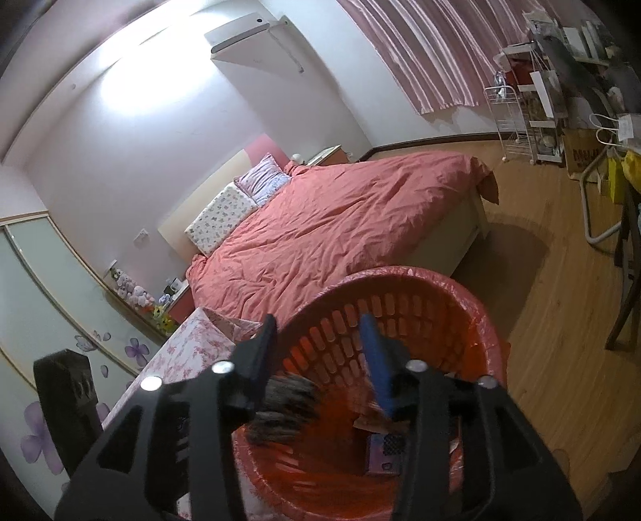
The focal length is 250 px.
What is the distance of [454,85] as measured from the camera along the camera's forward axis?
4.699 feet

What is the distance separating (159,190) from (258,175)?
1037 mm

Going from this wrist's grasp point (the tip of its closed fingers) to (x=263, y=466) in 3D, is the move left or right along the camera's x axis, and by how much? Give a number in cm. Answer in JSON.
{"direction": "left", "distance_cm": 5.7}

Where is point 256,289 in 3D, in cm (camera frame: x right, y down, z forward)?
(-26.8, 11.6, 102.3)

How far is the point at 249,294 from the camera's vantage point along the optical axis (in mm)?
1001

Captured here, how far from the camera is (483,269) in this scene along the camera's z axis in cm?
94.1

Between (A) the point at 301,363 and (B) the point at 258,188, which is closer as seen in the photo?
(A) the point at 301,363

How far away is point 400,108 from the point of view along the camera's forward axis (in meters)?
2.17

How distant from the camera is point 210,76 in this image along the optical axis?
1.91m

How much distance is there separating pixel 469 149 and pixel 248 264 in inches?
80.43

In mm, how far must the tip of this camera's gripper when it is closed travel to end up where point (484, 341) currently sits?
127

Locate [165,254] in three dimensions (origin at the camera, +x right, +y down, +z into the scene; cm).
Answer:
(-157.5, -7.8, 217.9)

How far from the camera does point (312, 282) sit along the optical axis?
80.2cm

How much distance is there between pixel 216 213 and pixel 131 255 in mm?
1071

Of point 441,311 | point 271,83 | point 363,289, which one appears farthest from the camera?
point 271,83

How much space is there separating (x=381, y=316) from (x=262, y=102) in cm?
275.3

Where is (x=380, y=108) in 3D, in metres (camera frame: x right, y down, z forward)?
(0.698, -1.756, 2.358)

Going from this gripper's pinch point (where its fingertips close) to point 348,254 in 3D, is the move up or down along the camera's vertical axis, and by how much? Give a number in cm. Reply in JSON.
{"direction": "up", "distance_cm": 5.9}

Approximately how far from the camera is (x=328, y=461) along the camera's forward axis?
253 mm

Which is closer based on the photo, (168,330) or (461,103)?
(461,103)

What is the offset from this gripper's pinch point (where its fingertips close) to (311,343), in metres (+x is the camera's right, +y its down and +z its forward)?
(-0.012, 0.075, 0.198)

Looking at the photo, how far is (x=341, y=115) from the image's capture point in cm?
269.1

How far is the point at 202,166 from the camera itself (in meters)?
2.16

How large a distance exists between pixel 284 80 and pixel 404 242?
2.65 m

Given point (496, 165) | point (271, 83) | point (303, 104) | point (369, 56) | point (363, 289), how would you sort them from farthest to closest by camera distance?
point (303, 104)
point (271, 83)
point (369, 56)
point (496, 165)
point (363, 289)

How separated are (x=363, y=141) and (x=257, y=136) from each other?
4.522 feet
